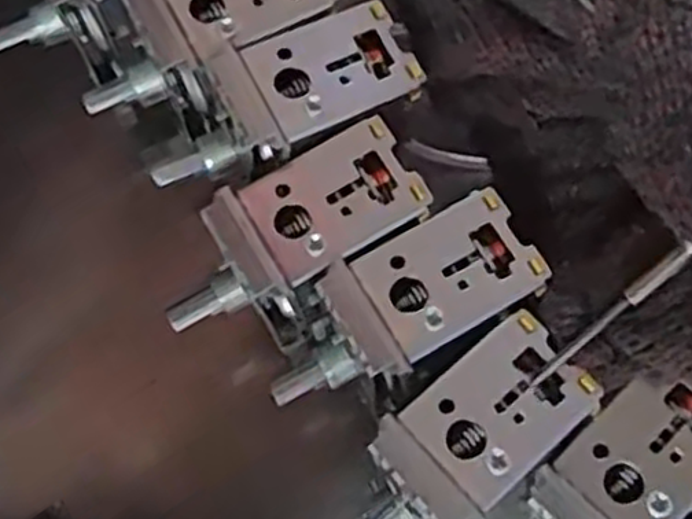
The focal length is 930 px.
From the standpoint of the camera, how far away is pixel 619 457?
16.0 cm

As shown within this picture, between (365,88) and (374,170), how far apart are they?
0.017m

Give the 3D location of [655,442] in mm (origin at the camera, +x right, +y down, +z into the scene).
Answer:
(54, 32, 161)

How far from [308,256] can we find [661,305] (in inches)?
2.45

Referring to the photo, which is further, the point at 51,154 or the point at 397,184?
the point at 51,154

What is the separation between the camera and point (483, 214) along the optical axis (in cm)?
17.2

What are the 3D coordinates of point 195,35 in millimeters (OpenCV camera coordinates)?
(-29, -43, 179)

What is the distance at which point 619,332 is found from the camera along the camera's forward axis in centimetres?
15.8

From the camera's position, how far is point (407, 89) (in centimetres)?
17.9

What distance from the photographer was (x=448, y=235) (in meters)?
0.171

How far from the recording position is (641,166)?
0.150 metres

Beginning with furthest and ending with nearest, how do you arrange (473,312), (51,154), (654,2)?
(51,154) → (473,312) → (654,2)

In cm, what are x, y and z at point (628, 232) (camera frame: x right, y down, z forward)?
(5.1, -0.5, 16.7)

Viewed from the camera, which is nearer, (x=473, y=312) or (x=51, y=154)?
(x=473, y=312)

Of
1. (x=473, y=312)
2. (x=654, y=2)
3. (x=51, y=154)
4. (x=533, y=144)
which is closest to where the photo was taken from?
(x=654, y=2)

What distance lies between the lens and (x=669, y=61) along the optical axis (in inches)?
5.61

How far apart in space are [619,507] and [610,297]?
0.036 m

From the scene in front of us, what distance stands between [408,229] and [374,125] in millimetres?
21

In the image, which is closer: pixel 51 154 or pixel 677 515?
pixel 677 515

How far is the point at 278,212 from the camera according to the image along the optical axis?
172mm

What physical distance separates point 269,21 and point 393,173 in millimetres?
40

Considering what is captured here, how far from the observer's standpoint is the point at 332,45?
180 millimetres

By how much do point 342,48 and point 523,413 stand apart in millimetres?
78
